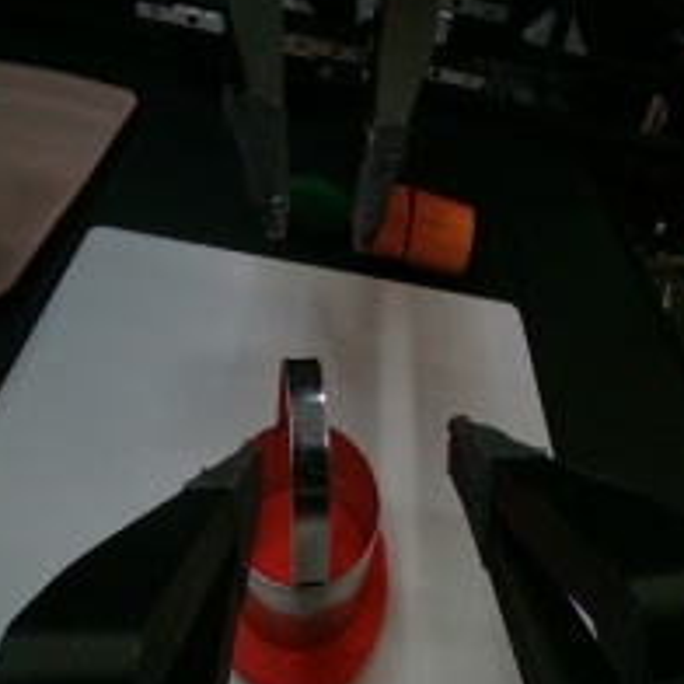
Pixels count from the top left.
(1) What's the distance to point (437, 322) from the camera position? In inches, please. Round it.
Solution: about 12 in
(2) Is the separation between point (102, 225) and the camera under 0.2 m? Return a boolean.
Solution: false
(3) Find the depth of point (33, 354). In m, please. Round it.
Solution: about 0.26 m
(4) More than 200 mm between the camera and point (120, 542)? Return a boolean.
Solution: false
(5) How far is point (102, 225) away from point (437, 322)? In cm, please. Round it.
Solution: about 20 cm
